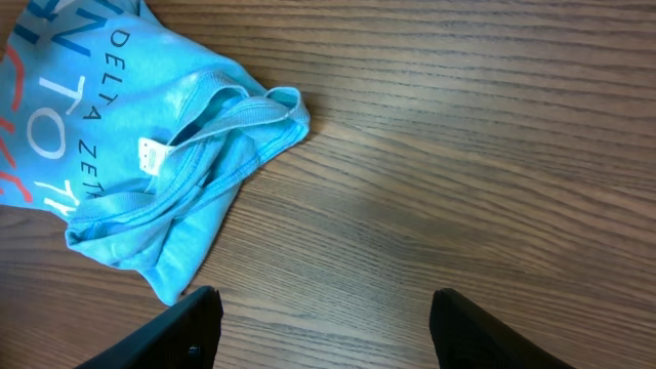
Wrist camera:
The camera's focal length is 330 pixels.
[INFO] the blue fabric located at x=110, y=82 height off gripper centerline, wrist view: 3.8 cm up
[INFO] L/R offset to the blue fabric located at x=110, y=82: 16.0 cm to the left
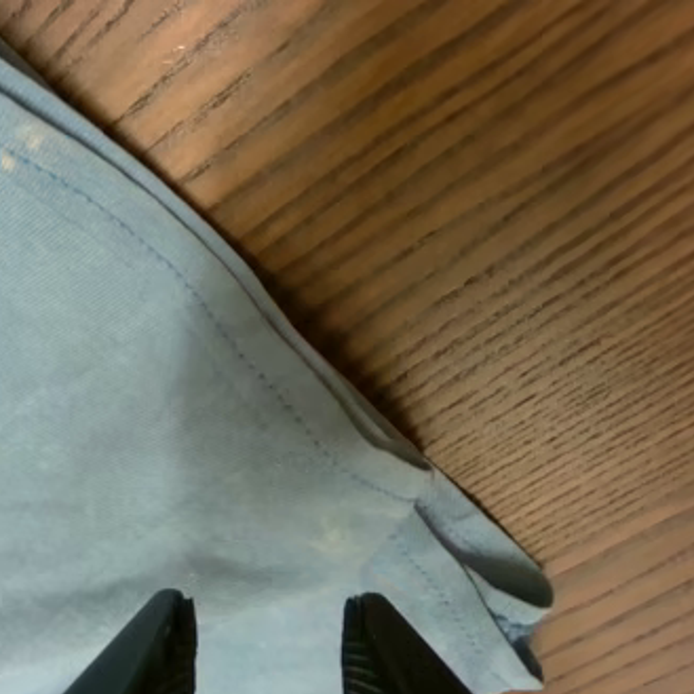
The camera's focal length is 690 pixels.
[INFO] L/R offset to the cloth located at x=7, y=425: 6.7 cm to the left
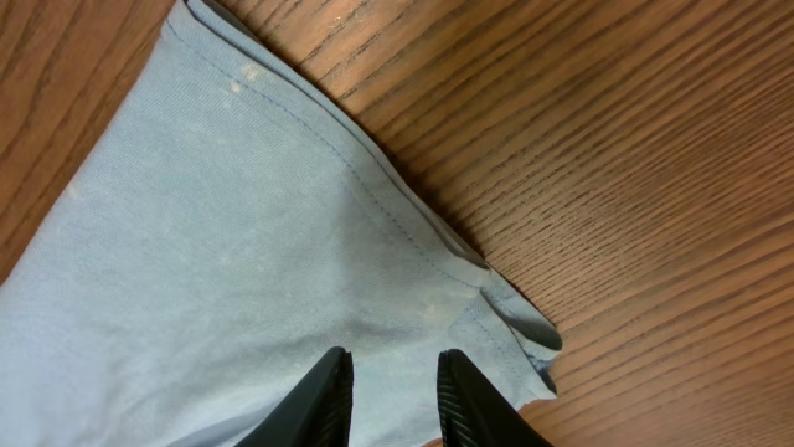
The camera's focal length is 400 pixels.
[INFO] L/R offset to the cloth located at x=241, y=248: 6.7 cm to the left
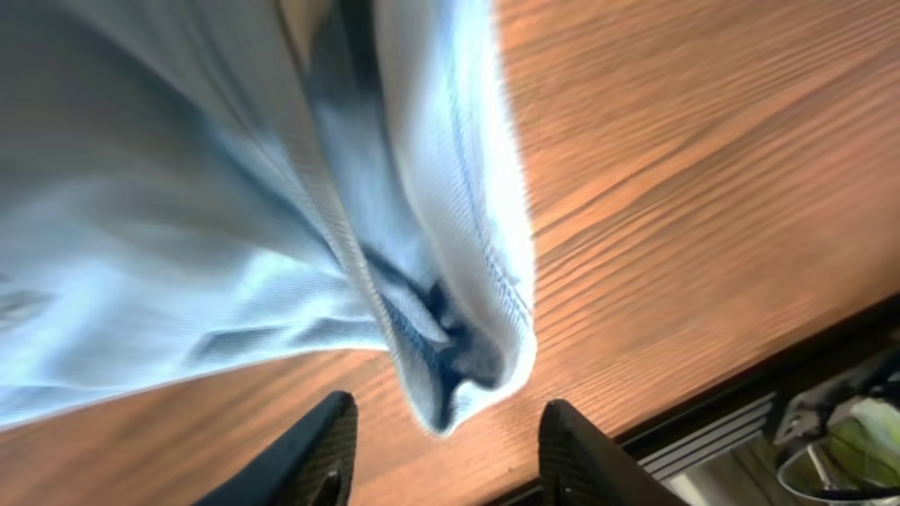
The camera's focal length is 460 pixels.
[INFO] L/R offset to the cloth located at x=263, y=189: 5.0 cm to the left
